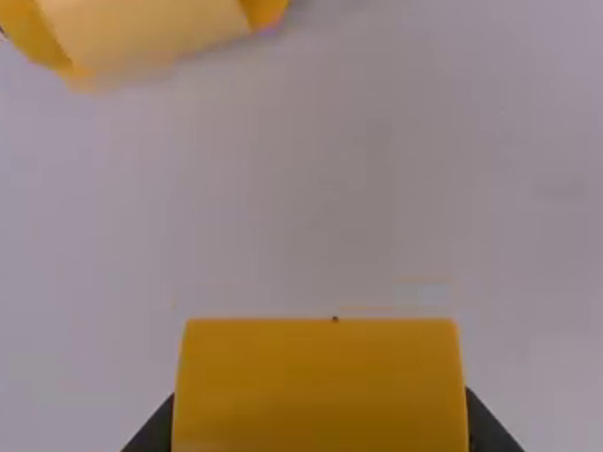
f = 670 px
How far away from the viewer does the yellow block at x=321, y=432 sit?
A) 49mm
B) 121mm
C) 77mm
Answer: C
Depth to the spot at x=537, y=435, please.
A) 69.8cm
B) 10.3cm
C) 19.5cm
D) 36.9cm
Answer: C
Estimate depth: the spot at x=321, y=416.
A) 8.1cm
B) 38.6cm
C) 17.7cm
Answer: A
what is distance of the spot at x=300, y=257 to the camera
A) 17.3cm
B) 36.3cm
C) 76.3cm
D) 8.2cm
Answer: A
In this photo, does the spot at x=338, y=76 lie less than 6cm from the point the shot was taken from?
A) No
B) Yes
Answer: A
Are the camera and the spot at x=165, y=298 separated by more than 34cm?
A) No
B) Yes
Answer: A
